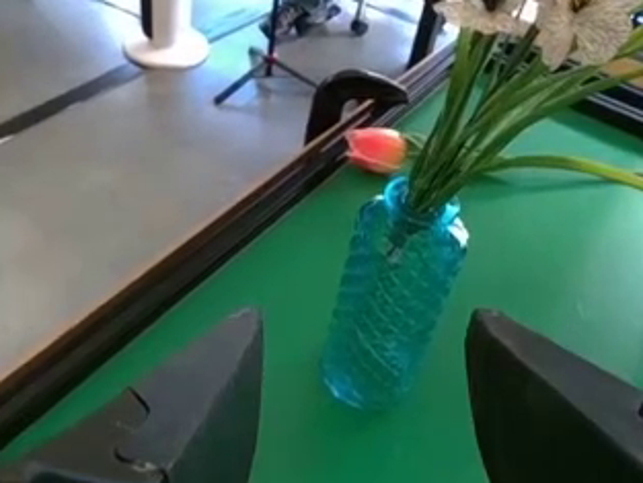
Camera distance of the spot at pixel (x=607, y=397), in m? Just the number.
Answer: 0.075
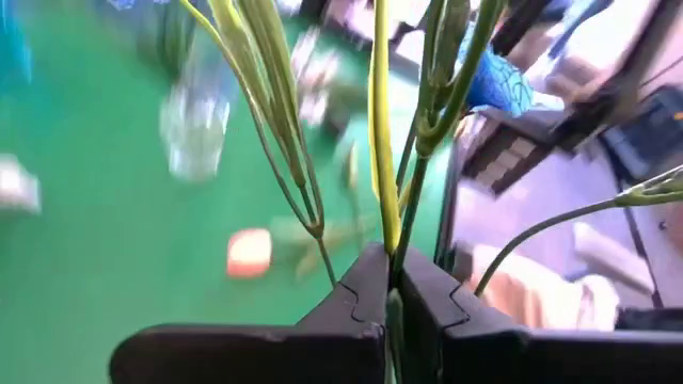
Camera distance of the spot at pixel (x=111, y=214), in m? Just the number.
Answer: 0.398
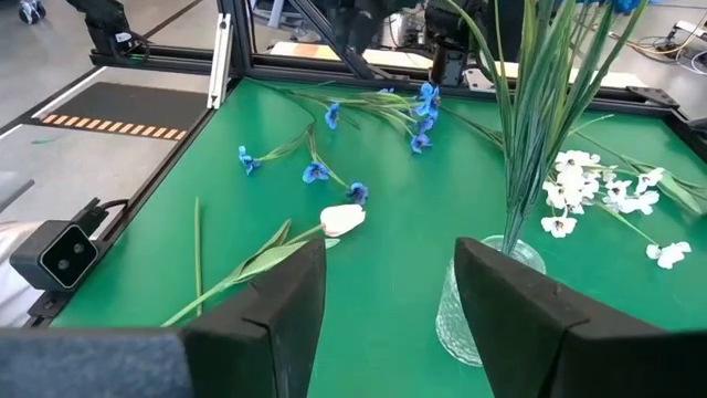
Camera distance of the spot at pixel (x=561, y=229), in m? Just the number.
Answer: 0.385
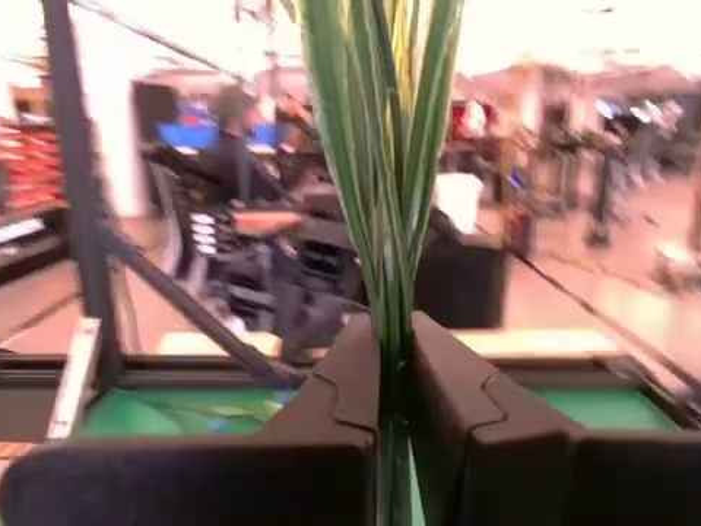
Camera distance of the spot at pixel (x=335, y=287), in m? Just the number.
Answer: 0.465
